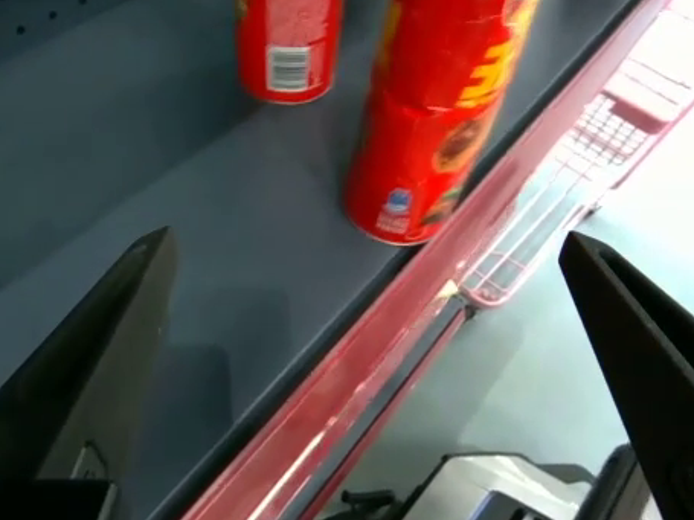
Operator: how far away is the spot at 507,432 from the camera in this shot
Use a full sentence.
Robot: The image puts the spot at 507,432 at a depth of 47.0 inches.
Operator: how far away is the spot at 420,200 from the camera in this shot
Use a full sentence.
Robot: The image puts the spot at 420,200 at a depth of 10.4 inches.
Operator: how far away is the spot at 487,70 from the camera in this shot
Use a full sentence.
Robot: The image puts the spot at 487,70 at a depth of 8.1 inches.
Operator: how far away is the spot at 102,61 from the camera in this shot
Use a full sentence.
Robot: The image puts the spot at 102,61 at a depth of 13.5 inches.
Operator: how far away is the spot at 287,392 from the camera in this shot
Use a full sentence.
Robot: The image puts the spot at 287,392 at a depth of 9.4 inches.
